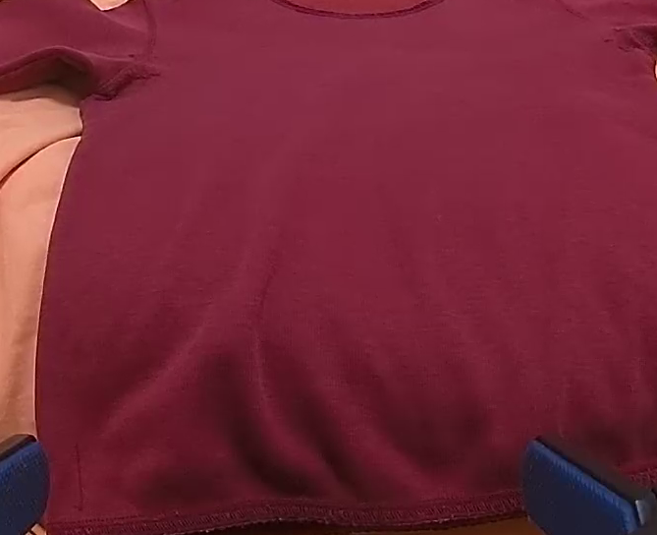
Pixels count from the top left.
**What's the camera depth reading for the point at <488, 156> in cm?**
~40.4 cm

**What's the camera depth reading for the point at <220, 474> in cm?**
~31.9 cm

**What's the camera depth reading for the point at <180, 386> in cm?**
~32.0 cm

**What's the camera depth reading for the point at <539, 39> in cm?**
~56.1 cm

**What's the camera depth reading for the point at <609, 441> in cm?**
~33.6 cm

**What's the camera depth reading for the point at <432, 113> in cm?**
~44.9 cm

